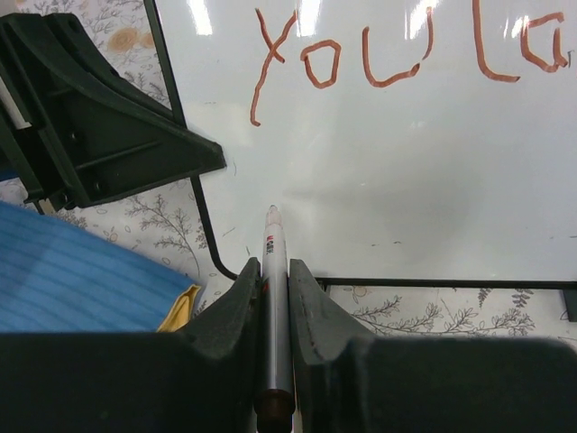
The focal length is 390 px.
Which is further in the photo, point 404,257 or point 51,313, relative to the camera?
point 51,313

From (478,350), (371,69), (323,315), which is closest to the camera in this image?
(478,350)

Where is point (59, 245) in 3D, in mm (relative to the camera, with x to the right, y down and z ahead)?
(-196, 25, 327)

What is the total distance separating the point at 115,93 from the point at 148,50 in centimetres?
25.7

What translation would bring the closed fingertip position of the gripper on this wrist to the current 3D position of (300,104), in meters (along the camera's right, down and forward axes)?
(0.010, -0.078, 0.052)

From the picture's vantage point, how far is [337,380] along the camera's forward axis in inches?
1.77

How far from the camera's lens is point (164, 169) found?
0.728 ft

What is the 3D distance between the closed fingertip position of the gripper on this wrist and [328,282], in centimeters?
11.3

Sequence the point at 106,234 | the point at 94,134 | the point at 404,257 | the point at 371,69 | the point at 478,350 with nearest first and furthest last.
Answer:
the point at 478,350 → the point at 371,69 → the point at 94,134 → the point at 404,257 → the point at 106,234

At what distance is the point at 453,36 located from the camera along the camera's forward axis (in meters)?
0.173

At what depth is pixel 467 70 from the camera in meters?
0.179

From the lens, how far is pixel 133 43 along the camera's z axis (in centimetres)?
44.2

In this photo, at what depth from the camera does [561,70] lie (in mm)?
173

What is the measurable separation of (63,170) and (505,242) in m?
0.246

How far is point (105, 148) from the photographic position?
0.700 ft

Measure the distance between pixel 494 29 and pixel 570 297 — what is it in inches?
6.58

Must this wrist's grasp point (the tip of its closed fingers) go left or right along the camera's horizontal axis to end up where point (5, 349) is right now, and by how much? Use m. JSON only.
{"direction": "left", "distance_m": 0.020}

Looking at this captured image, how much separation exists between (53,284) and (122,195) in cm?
14.8

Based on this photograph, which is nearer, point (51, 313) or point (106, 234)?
point (51, 313)

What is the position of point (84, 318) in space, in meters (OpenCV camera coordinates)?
(-0.152, 0.076, 0.284)

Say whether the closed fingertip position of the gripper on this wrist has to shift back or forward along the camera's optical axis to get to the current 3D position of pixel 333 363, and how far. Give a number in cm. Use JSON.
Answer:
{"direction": "back", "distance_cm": 10.6}

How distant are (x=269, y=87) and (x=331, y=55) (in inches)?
1.38

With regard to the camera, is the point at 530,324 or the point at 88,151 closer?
the point at 88,151

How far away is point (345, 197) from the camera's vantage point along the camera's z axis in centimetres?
22.2

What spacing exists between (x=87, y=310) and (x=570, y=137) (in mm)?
320

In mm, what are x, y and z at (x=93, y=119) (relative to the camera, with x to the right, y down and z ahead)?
(-106, -52, 207)

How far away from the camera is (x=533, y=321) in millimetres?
246
